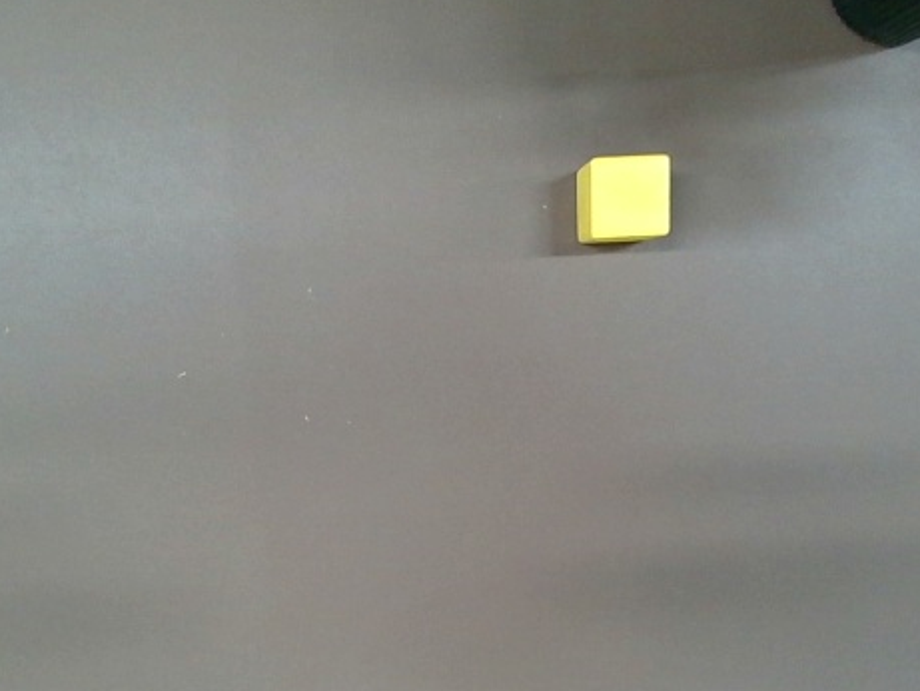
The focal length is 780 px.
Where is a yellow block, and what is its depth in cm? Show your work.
Pixel: (623, 190)
Edge pixels: (577, 198), (669, 198)
Size in pixels = 669 - 577 = 92 px
Real size ≈ 5.7 cm
Distance = focal length · real size / size in pixels = 780 · 5.7 / 92 = 48.3 cm
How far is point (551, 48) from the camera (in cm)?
51.4
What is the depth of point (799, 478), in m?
0.571
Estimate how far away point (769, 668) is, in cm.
60.0
